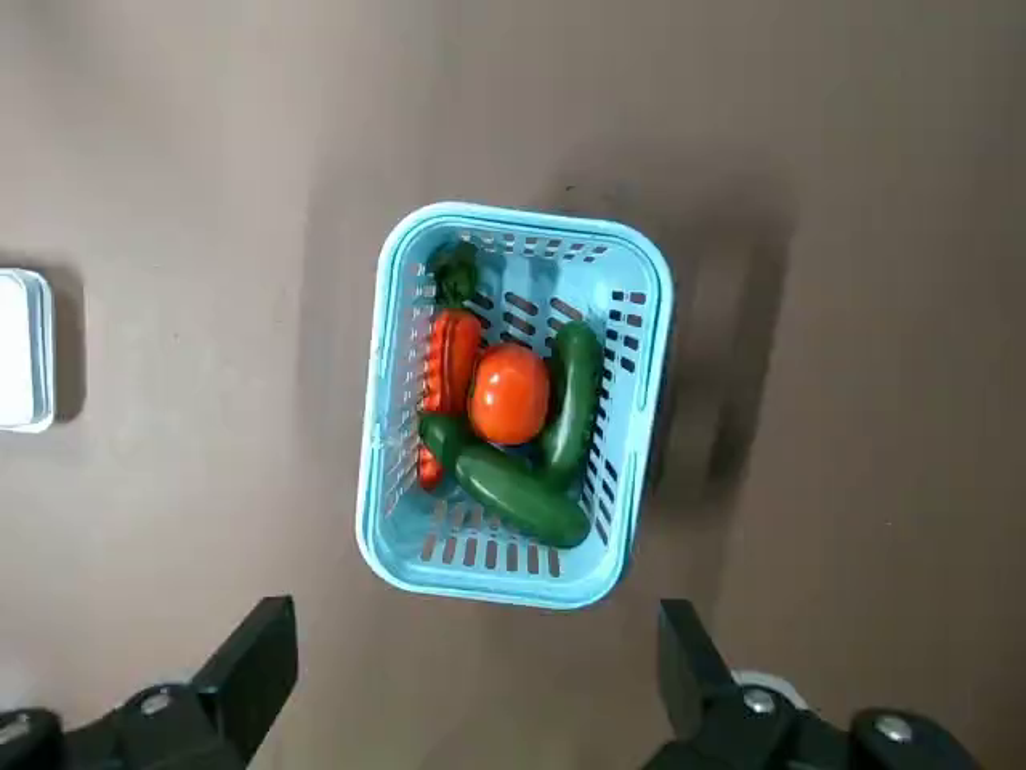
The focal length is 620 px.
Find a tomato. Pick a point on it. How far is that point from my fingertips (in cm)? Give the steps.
Where the fingertips would meet: pixel (481, 605), depth ≈ 15.6 cm
Tomato: pixel (508, 395), depth ≈ 50.2 cm
Ahead = object depth - fingertip depth = 50.2 - 15.6 = 34.6 cm
Right of the fingertips ≈ 0.4 cm
Down from the fingertips ≈ -4.8 cm
Distance = √(ahead² + right² + down²) = √(34.6² + 0.4² + (-4.8)²) = 34.9 cm
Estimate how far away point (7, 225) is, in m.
0.55
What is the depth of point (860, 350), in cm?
57.0
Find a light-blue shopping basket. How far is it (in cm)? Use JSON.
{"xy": [635, 480], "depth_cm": 43.9}
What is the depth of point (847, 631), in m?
0.62
